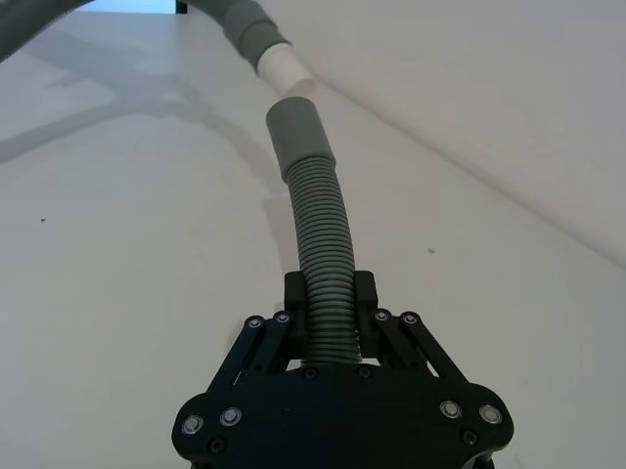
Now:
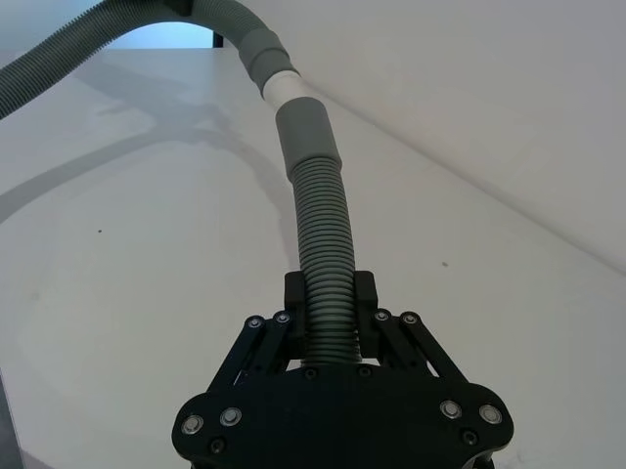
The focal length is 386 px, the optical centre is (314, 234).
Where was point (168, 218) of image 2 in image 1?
[133, 204]
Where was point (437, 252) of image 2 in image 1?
[430, 236]
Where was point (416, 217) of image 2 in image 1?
[406, 198]
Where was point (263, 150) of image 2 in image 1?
[238, 127]
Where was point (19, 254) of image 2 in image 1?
out of view
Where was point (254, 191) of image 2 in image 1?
[230, 173]
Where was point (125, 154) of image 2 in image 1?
[81, 132]
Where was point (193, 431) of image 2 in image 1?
on the gripper
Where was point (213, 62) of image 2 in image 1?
[179, 28]
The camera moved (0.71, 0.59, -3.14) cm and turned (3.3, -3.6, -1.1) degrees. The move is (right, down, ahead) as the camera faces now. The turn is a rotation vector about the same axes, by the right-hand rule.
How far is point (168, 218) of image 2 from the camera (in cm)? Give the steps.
Match in image 1: (133, 204)
Lens distortion: small
With the camera's turn undone = (133, 204) rotated by (-3.3, 3.6, 1.1) degrees = (163, 224)
Disparity in y = 224 - 218 = 6 px, too small to triangulate
Estimated depth ≈ 33.9 cm
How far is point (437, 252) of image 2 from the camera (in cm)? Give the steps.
Match in image 1: (430, 236)
Lens distortion: small
With the camera's turn undone = (430, 236) rotated by (-3.3, 3.6, 1.1) degrees = (457, 261)
Disparity in x = 457 - 437 = 20 px
Pixels from centre = 457 - 314 = 143 px
Depth = (focal length × move right - pixels from centre × move ahead) / disparity = (386 × 0.71 - 143 × (-3.14)) / 20 = (274.06 - (-449.02)) / 20 = 723.08 / 20 = 36.2 cm
